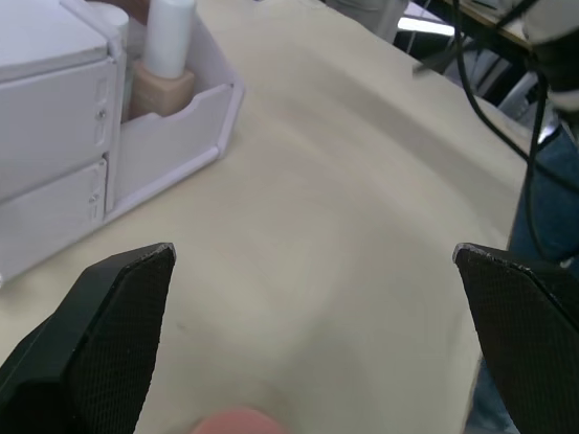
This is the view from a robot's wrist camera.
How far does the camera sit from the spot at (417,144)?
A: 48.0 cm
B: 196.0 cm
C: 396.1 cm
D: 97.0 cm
A
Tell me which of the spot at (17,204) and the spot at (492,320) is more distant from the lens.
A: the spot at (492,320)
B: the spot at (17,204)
B
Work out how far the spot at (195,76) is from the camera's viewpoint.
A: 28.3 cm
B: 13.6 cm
A
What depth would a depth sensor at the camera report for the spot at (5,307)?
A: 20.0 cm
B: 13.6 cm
A
